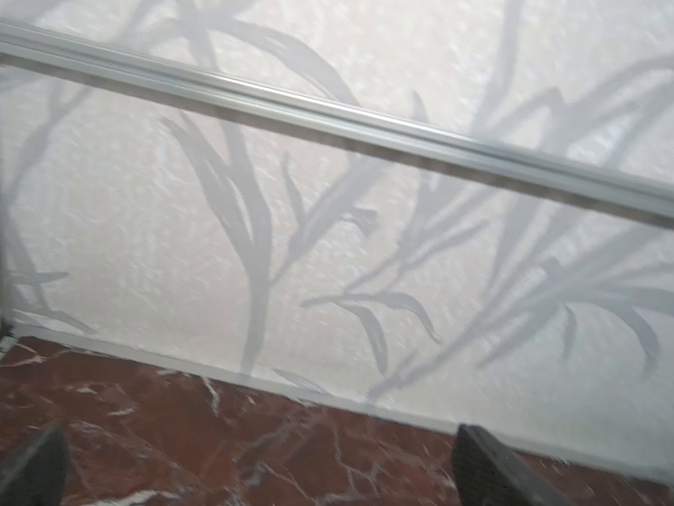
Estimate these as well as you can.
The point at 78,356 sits 0.52 m from the camera.
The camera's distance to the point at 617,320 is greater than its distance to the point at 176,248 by 0.12 m.
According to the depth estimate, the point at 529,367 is 0.67 m from the camera.
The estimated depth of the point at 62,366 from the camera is 0.50 m.
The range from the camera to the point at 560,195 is 0.55 m.
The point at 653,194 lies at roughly 0.53 m from the camera.
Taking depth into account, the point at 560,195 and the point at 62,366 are 0.68 m apart.
